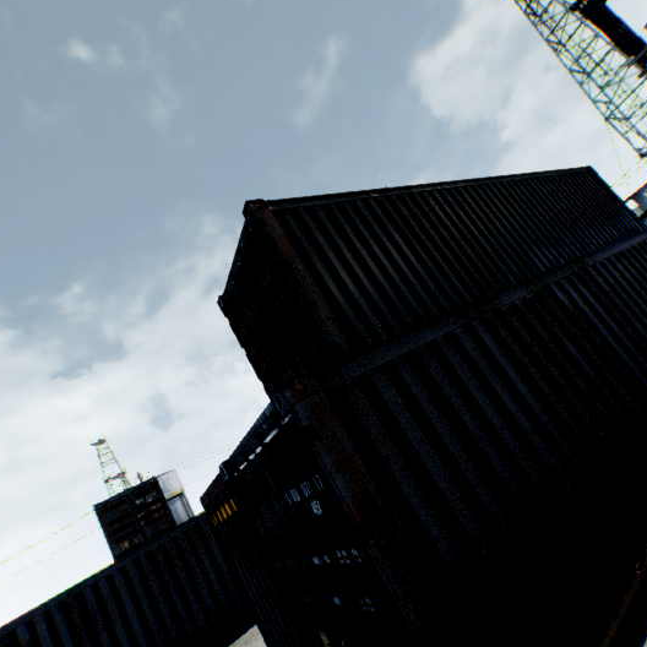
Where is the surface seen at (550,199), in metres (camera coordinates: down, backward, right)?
(-3.18, -10.02, 5.90)

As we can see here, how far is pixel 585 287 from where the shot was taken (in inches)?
212

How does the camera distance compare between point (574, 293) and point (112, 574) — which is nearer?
point (574, 293)

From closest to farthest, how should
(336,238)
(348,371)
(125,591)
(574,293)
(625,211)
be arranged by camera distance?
(348,371), (574,293), (336,238), (125,591), (625,211)

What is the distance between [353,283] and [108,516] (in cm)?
1717

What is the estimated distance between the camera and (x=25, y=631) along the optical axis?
806 centimetres

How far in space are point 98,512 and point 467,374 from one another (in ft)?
61.5

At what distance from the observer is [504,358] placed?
391cm

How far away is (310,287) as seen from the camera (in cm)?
530

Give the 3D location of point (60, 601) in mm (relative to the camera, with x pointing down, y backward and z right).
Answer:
(6041, -8474, -5663)

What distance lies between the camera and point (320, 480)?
9.24 ft

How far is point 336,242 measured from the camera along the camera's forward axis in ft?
19.8

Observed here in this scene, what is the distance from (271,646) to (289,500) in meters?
4.33

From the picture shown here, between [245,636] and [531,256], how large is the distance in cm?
1072

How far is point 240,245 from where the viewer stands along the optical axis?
6.39 metres

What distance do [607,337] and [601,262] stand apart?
5.55 feet

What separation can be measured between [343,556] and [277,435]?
1049 mm

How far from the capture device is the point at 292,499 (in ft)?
10.8

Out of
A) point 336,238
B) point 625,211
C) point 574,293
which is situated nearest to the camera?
point 574,293

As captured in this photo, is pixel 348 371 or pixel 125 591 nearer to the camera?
pixel 348 371

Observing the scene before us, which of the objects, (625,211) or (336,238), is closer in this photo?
(336,238)

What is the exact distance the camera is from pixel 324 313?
16.9 ft

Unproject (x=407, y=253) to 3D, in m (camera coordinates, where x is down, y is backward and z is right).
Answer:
(-1.16, -6.57, 1.43)
